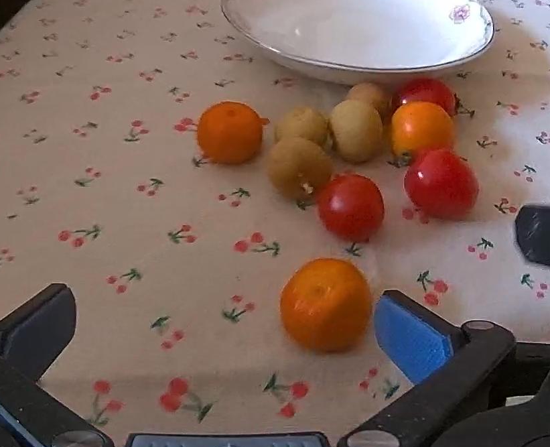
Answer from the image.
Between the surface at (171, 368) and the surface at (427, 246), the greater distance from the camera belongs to the surface at (427, 246).
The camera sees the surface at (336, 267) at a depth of 18.1 cm.
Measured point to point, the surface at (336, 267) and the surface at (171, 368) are 7.2 cm apart.
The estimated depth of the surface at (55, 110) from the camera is 27.5 cm.
